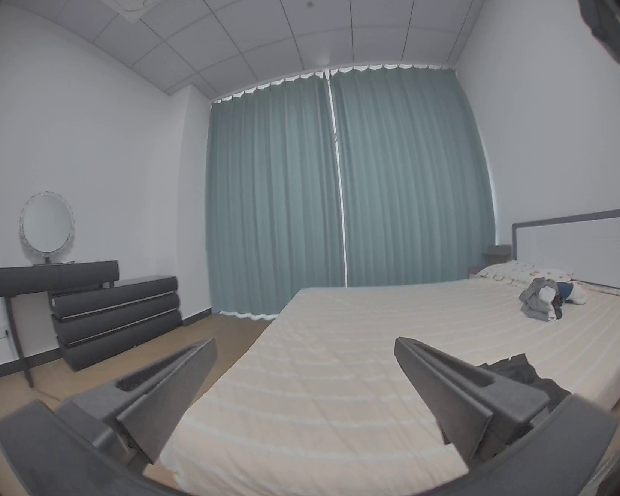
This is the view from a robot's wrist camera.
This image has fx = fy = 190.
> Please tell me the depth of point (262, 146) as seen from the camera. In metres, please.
About 2.05 m.
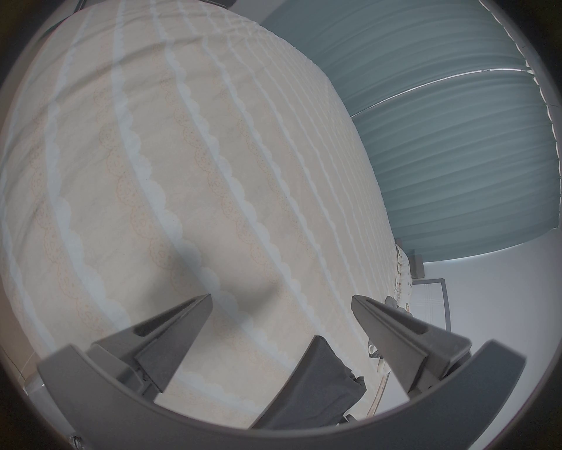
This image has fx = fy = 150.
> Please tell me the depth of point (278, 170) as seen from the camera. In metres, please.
About 0.21 m.
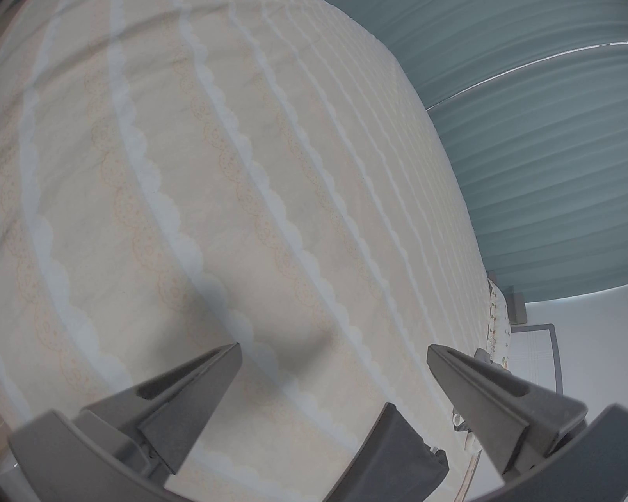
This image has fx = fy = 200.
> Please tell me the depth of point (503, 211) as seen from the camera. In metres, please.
About 1.03 m.
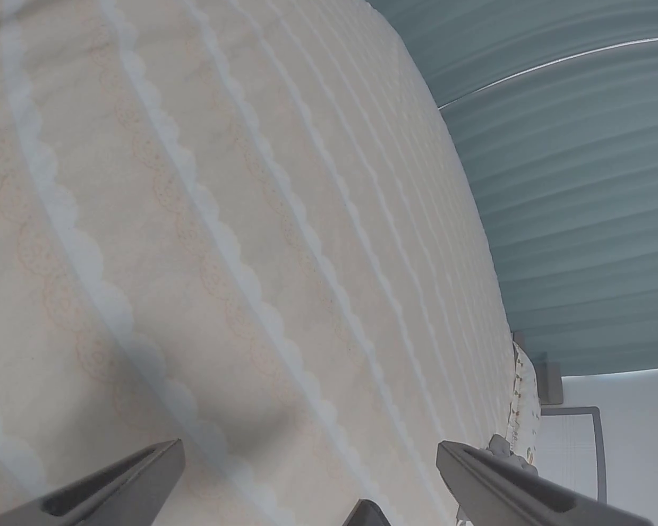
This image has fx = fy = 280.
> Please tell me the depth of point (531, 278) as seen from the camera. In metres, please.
About 1.34 m.
